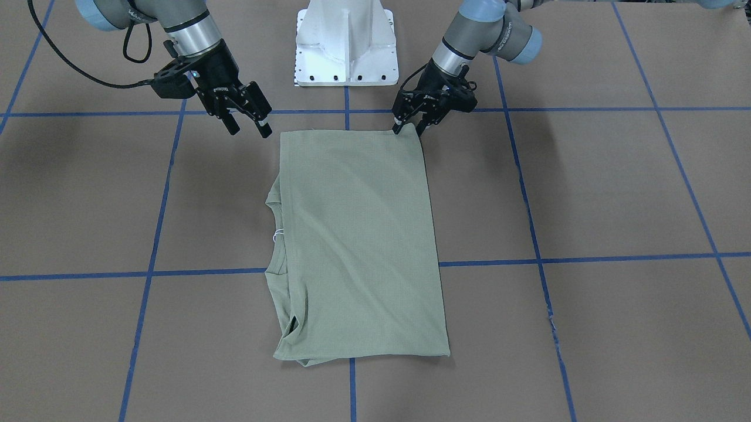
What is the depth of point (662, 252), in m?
0.879
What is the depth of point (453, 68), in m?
0.804
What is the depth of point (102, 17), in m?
0.624
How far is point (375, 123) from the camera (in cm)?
98.6
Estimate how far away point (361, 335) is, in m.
0.765
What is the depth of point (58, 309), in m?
0.777
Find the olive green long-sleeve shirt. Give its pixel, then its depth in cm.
(353, 266), 80.8 cm
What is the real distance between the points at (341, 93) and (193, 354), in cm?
67.4
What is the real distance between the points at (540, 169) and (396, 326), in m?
0.512
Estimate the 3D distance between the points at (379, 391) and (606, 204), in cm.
64.7
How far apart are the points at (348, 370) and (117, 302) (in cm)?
46.5
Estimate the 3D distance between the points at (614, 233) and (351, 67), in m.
0.720
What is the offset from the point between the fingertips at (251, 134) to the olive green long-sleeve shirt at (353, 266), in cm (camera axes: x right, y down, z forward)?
19.3, 25.8, 3.0
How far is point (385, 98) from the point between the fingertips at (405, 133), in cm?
13.0
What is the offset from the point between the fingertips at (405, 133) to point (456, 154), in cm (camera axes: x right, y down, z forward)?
12.1, 4.8, 1.0
